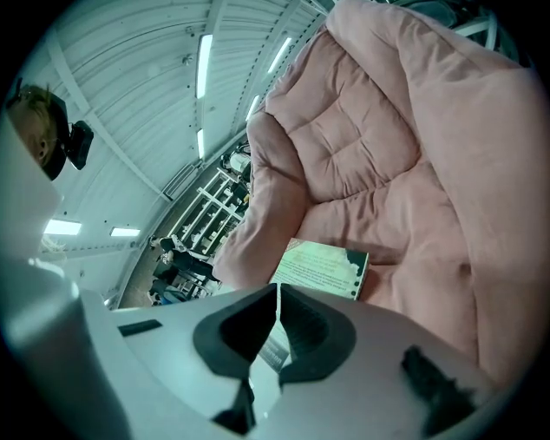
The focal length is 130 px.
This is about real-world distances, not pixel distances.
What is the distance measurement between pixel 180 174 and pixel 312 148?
175.51 inches

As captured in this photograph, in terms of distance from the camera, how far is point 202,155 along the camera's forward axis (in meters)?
3.549

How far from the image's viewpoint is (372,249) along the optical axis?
219mm

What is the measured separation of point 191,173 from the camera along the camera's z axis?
12.152 feet

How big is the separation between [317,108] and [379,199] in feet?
1.054

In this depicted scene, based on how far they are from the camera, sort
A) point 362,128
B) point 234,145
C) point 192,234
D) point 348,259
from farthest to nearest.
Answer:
1. point 234,145
2. point 192,234
3. point 362,128
4. point 348,259

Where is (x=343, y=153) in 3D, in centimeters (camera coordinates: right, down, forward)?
(19.6, -19.1, 32.6)

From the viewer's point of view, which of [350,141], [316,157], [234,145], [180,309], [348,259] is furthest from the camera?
[234,145]

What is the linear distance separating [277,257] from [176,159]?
13.865 feet

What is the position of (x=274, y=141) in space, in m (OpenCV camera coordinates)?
(-0.002, -0.291, 0.442)

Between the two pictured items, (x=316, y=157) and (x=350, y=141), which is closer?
(x=350, y=141)

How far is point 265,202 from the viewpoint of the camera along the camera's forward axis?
378 mm

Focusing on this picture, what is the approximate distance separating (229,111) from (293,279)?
4.993m

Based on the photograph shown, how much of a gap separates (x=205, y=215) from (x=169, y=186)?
143.8cm

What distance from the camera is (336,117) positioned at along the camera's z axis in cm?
30.1

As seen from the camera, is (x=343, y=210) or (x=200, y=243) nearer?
(x=343, y=210)

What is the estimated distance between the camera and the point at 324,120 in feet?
1.081

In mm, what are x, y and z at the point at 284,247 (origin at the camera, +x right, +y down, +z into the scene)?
(27, 75, 347)

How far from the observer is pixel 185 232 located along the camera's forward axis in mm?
3718

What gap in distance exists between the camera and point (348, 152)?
31.4 centimetres

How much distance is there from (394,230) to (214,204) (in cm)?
452.6

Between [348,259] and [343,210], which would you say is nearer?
[348,259]

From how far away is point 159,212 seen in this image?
3495mm
